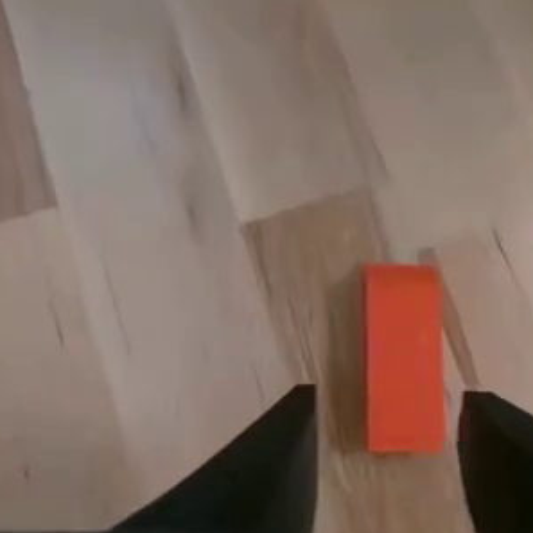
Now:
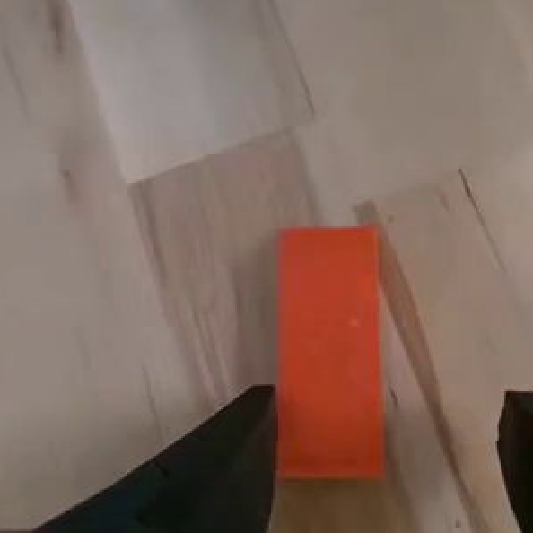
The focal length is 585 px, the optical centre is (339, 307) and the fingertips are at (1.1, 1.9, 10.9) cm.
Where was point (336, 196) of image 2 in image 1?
[403, 240]
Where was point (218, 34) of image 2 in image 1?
[311, 112]
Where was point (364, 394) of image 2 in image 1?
[430, 390]
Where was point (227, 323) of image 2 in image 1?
[321, 335]
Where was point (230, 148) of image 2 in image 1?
[322, 199]
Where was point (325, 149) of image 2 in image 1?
[395, 204]
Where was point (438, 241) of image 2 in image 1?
[479, 278]
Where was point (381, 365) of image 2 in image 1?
[442, 369]
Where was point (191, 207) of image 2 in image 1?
[292, 243]
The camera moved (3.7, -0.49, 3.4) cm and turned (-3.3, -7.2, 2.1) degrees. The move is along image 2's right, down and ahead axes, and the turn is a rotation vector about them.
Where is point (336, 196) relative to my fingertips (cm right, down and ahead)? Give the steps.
In image 1: (403, 240)
Lens distortion: small
With the camera's turn undone = (403, 240) rotated by (3.3, 7.2, -2.1) degrees = (476, 200)
Shift in x = 476 - 336 = 140 px
Pixels from centre = 476 - 339 = 137 px
Depth = (focal length * move right - pixels from centre * move ahead) / shift = (585 * 3.7 - 137 * 3.4) / 140 = (2164.5 - 465.8) / 140 = 1698.7 / 140 = 12.1 cm
Right of the camera = (x - centre x) * depth / focal length = (336 - 339) * 12.1 / 585 = -0.1 cm
Down from the camera = (y - centre y) * depth / focal length = (196 - 307) * 12.1 / 585 = -2.3 cm
From the fingertips = (right, down, depth) - fingertips = (-0.1, -2.3, 12.1) - (1.1, 1.9, 10.9) = (-1.2, -4.2, 1.2) cm
Would the fingertips close on that exact spot? no
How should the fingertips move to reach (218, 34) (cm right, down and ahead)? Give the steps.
In image 1: (311, 112)
Lens distortion: small
With the camera's turn undone = (311, 112) rotated by (3.3, 7.2, -2.1) degrees = (377, 73)
Shift in x = 377 - 218 = 159 px
Pixels from centre = 377 - 339 = 38 px
Depth = (focal length * move right - pixels from centre * move ahead) / shift = (585 * 3.7 - 38 * 3.4) / 159 = (2164.5 - 129.2) / 159 = 2035.3 / 159 = 12.8 cm
Right of the camera = (x - centre x) * depth / focal length = (218 - 339) * 12.8 / 585 = -2.6 cm
Down from the camera = (y - centre y) * depth / focal length = (34 - 307) * 12.8 / 585 = -6.0 cm
From the fingertips = (right, down, depth) - fingertips = (-2.6, -6.0, 12.8) - (1.1, 1.9, 10.9) = (-3.7, -7.9, 1.9) cm
Would the fingertips close on that exact spot? no
